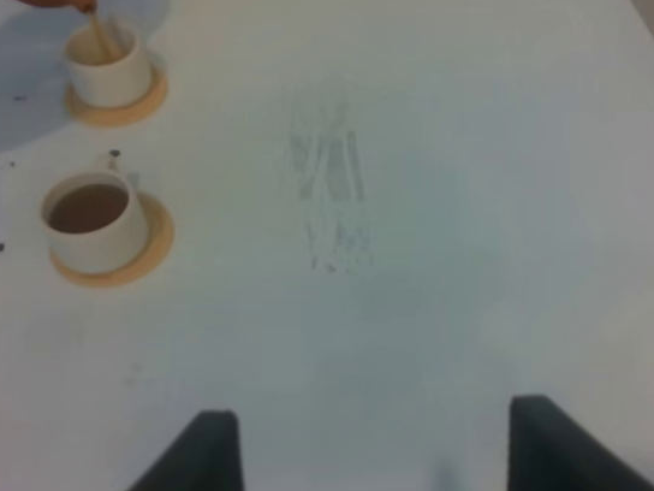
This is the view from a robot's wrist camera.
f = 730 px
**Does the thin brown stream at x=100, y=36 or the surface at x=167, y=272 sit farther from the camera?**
The more distant is the thin brown stream at x=100, y=36.

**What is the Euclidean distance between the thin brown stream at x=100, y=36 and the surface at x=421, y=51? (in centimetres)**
Looks like 23.7 centimetres.

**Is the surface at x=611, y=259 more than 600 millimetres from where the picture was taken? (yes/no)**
No.

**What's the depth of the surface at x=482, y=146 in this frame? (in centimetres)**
It's 50.2 centimetres away.

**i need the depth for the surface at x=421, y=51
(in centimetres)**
Roughly 56.9 centimetres from the viewpoint.

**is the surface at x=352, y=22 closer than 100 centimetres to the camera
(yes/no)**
Yes.

